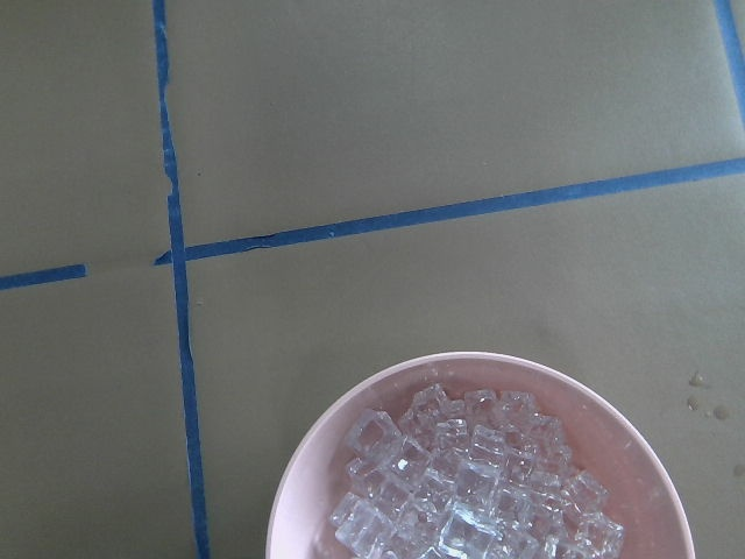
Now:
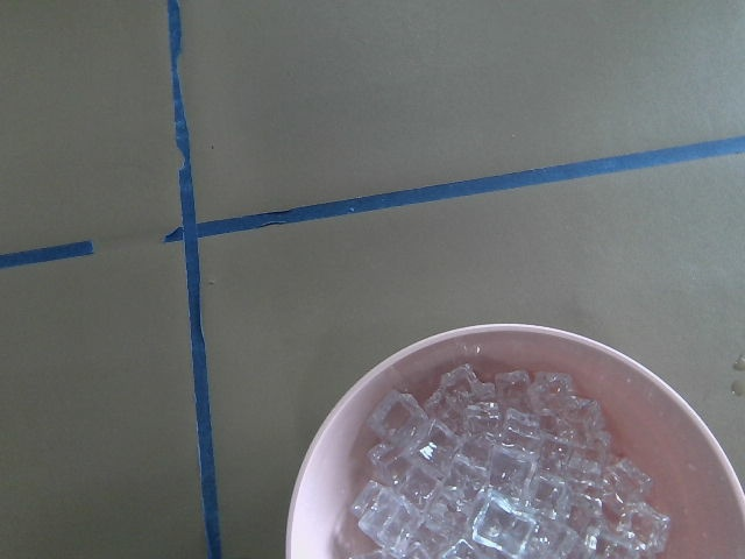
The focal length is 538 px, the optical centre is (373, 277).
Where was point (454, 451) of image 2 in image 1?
[425, 465]
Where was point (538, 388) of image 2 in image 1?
[503, 407]
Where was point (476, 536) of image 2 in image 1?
[442, 546]
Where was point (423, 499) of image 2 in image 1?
[395, 511]
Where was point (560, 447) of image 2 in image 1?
[523, 461]
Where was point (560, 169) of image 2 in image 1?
[528, 196]
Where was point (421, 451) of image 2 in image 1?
[394, 466]
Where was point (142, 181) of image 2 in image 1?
[132, 206]
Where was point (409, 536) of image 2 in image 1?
[382, 545]
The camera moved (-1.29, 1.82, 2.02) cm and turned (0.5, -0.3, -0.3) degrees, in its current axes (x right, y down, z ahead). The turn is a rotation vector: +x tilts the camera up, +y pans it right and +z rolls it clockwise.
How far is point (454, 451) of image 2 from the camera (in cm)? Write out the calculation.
Same point in image 1: (425, 465)
Lens distortion: small
With the camera's turn undone = (425, 465) rotated by (-0.5, 0.3, 0.3) degrees = (427, 471)
Shift in x = 427 - 454 = -27 px
Pixels from centre = 427 - 373 = 54 px
Depth = (focal length * move right - pixels from centre * move ahead) / shift = (538 * (-1.29) - 54 * 2.02) / (-27) = (-694.02 - 109.08) / (-27) = -803.1 / (-27) = 29.7 cm
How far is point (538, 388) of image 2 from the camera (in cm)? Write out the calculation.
Same point in image 1: (503, 407)
Lens distortion: small
With the camera's turn undone = (503, 407) rotated by (-0.5, 0.3, 0.3) degrees = (506, 413)
Shift in x = 506 - 538 = -32 px
Pixels from centre = 506 - 373 = 133 px
Depth = (focal length * move right - pixels from centre * move ahead) / shift = (538 * (-1.29) - 133 * 2.02) / (-32) = (-694.02 - 268.66) / (-32) = -962.68 / (-32) = 30.1 cm
